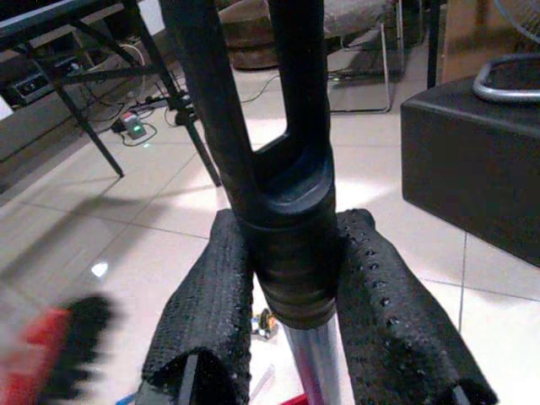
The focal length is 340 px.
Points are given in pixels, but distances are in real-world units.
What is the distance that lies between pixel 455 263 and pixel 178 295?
83.8 centimetres

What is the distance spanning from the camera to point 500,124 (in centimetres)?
64.1

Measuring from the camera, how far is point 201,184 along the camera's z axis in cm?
129.1

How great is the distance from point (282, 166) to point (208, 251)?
2.4 cm

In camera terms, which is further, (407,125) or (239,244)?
(407,125)

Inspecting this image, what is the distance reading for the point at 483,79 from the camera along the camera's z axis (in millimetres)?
722

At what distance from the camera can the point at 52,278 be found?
109.8 cm

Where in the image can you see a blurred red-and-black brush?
(51, 358)

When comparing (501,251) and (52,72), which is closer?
(501,251)

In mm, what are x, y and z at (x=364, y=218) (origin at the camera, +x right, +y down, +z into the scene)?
(24, 5, 92)

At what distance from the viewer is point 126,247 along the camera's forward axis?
1.12 metres

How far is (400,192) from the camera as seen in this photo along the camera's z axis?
3.210 ft

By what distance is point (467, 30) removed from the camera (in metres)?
0.96

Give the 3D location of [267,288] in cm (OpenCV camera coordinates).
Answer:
(-0.2, 2.3, 9.0)

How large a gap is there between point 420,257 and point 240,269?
0.83m

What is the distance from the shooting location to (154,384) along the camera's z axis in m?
0.06

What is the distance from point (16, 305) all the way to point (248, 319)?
1298mm

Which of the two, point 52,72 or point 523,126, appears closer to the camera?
point 523,126
